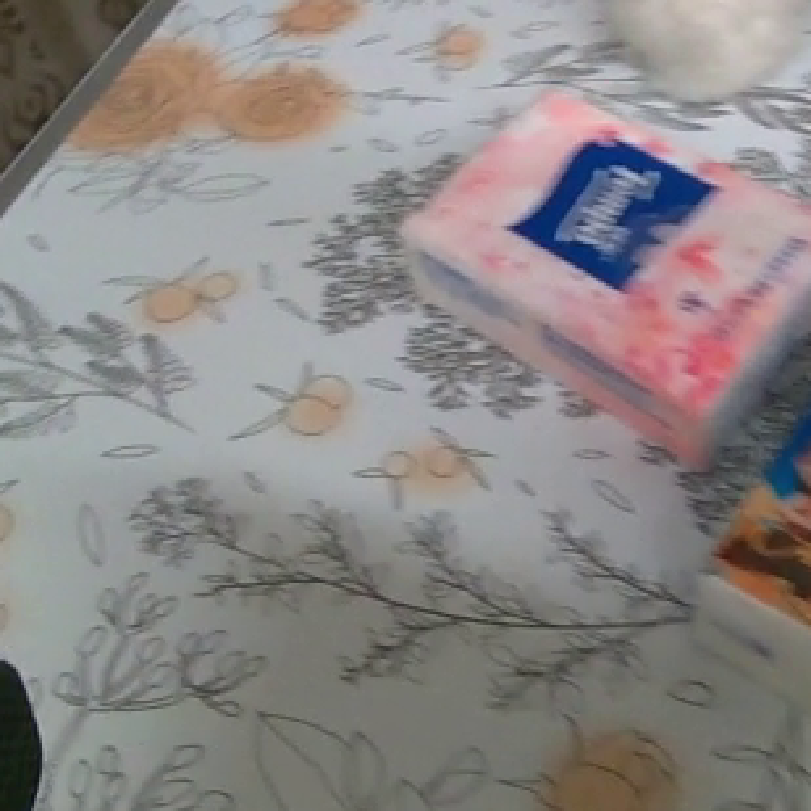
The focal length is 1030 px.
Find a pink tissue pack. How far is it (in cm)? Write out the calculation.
Position in the image: (625, 266)
Opposite edges: (471, 159), (784, 355)
Span in pixels = √((784 - 471)² + (355 - 159)²) = 369 px
Actual span ≈ 7.4 cm
Distance = focal length × actual span / span in pixels = 1030 × 7.4 / 369 = 20.7 cm
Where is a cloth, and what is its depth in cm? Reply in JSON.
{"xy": [499, 804], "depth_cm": 16.1}
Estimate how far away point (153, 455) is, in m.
0.207
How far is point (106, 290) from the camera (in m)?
0.235
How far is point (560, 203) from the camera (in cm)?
20.1
